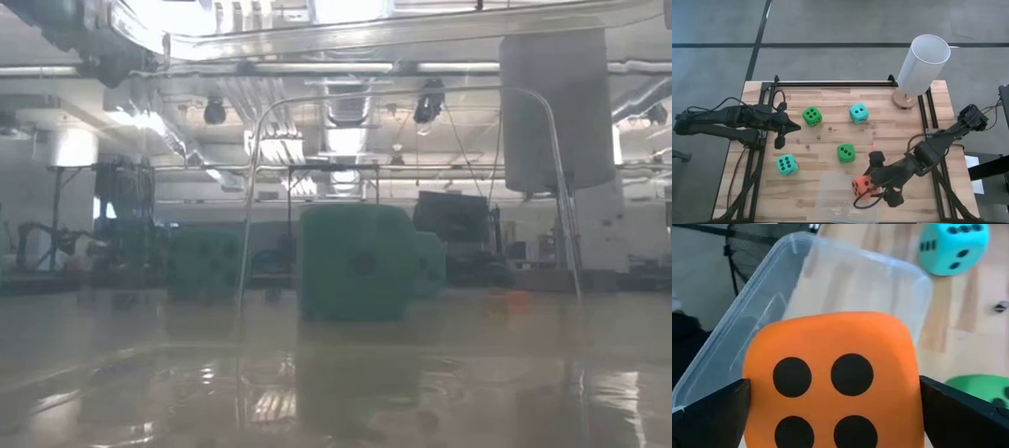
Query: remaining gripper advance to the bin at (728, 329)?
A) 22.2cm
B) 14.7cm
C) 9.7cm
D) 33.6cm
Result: B
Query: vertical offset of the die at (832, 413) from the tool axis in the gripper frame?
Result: down: 0.4cm
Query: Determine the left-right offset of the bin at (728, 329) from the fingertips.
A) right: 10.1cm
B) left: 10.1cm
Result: B
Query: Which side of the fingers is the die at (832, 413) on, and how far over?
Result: left: 0.3cm
